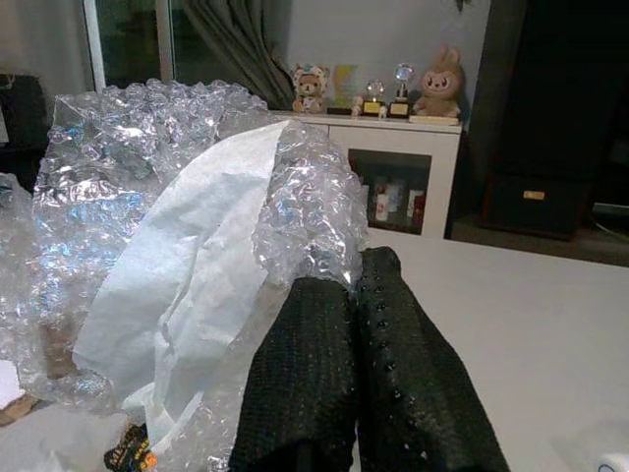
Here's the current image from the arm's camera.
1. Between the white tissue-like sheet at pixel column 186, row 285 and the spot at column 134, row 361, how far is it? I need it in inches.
Looks like 1 in.
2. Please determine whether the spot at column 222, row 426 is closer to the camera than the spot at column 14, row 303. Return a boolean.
true
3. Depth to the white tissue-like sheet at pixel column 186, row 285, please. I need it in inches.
The camera is 4 in from the white tissue-like sheet at pixel column 186, row 285.
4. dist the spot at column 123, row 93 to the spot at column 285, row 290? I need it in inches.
Around 4 in.
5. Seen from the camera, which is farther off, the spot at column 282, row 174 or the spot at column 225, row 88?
I think the spot at column 225, row 88.
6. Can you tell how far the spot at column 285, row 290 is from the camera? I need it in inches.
Around 4 in.
